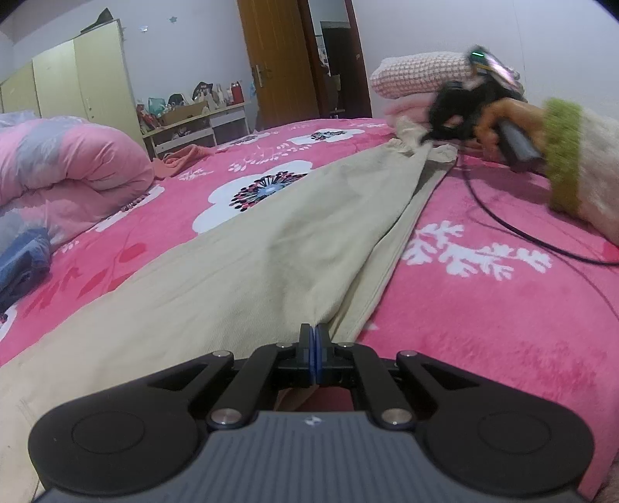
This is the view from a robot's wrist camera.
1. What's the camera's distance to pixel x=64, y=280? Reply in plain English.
34.4 cm or so.
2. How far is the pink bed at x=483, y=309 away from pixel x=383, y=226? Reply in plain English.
I get 12.2 cm.
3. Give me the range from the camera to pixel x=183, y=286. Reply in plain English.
It's 23.6 cm away.
